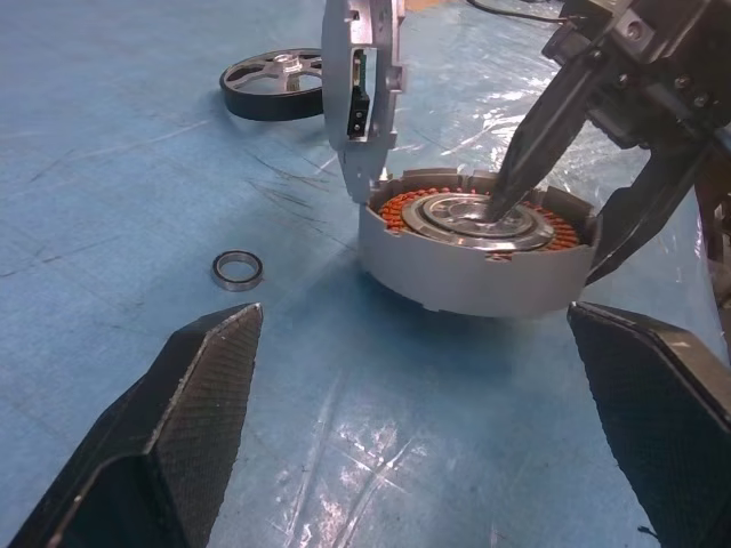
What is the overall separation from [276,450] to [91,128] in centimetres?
19.7

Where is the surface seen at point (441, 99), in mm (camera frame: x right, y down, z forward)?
(61, -145, 367)

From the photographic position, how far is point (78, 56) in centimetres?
28.1

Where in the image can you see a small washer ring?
(237, 268)

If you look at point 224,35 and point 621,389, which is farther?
point 224,35

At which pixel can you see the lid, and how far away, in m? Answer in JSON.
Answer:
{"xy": [362, 96], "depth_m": 0.144}

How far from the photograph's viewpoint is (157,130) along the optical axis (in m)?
0.240

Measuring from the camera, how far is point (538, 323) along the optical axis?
0.196 metres

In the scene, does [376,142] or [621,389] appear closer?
[621,389]

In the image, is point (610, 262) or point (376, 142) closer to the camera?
point (376, 142)

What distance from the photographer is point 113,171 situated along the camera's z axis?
8.19 inches

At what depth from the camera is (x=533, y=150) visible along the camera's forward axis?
162mm

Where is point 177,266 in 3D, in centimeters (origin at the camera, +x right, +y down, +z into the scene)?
(-7.4, -0.4, 17.5)

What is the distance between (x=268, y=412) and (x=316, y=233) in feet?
0.305

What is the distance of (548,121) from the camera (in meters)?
0.160

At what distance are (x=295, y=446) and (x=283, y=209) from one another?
118mm

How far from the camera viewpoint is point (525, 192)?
0.170 metres

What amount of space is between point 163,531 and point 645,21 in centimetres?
18.2

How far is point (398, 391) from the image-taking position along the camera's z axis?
157mm
